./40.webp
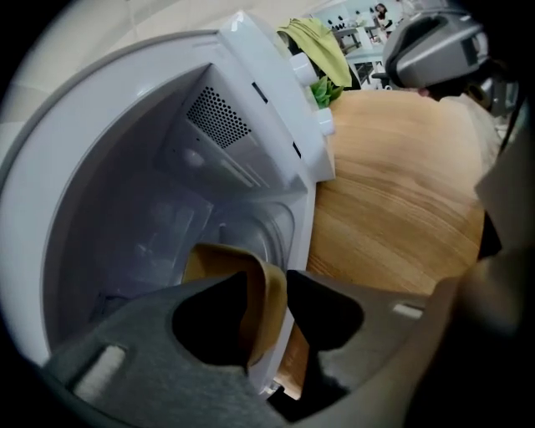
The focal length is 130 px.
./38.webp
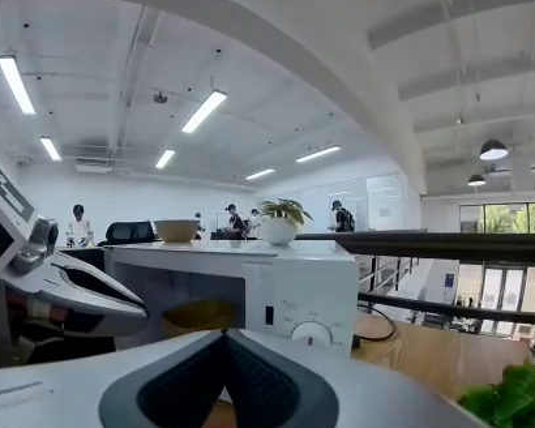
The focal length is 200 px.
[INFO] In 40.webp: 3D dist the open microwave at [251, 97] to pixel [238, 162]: 8.0 cm
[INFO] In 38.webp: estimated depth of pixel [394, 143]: 257.7 cm
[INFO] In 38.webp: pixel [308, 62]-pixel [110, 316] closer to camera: pixel [110, 316]
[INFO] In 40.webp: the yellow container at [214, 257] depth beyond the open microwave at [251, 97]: 7.4 cm
